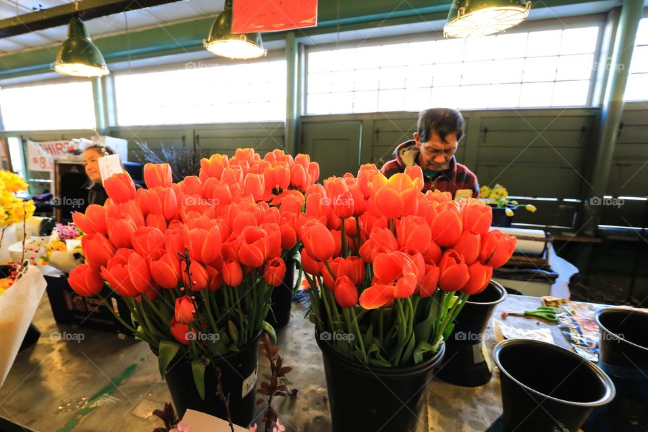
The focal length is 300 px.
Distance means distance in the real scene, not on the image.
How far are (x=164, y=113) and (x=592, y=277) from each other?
704 cm

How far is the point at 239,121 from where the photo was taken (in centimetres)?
479

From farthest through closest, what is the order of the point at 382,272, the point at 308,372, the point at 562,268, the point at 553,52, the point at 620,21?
the point at 553,52 → the point at 620,21 → the point at 562,268 → the point at 308,372 → the point at 382,272

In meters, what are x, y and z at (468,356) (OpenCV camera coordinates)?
(0.32, 0.31, 0.66)

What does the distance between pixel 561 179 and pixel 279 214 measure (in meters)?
4.08

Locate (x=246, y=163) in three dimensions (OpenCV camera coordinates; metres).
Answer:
(-0.20, -0.13, 0.76)

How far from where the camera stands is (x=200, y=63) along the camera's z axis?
4957 millimetres

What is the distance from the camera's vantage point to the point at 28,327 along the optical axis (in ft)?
2.27

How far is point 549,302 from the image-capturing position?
1076 mm

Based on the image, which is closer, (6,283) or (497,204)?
(6,283)

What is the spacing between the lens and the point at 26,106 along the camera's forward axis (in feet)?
22.6

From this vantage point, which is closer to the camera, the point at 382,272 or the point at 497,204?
the point at 382,272

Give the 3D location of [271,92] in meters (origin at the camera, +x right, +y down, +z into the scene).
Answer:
(-0.85, -2.02, 4.83)

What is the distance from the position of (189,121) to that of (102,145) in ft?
10.7

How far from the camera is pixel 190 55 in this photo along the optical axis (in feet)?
16.1

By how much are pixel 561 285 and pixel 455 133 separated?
1529 millimetres

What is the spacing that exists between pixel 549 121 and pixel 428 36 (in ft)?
5.86

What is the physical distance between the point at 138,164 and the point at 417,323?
17.0ft

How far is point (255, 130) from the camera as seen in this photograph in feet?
15.3

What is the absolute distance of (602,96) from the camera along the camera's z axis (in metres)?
3.15

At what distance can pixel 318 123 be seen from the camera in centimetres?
423

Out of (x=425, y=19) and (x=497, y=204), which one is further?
(x=425, y=19)

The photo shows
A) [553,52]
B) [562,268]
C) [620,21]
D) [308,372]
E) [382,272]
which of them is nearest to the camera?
[382,272]
